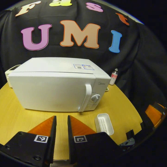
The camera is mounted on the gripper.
Q1. What distance separates the wooden table located at 7,115 from the point at 118,49? Give it in inches.
A1. It comes to 40.6 inches.

Q2. Can you tell how far the point at 34,59 is from the camera? Give it in inches.
A2. About 13.6 inches.

Q3. Can you tell if the point at 121,97 is more than 9.3 inches away from the camera?
A3. Yes

Q4. Which is farther out, the wooden table located at 7,115 or the point at 118,49?
A4. Farther: the point at 118,49

Q5. How far apart are the point at 87,135 and the point at 70,119 in real space, point to point? Give it in inches.
A5. Looks like 2.4 inches.

Q6. Which is further off, the point at 70,119 or the point at 72,95?
A6. The point at 72,95, by depth.

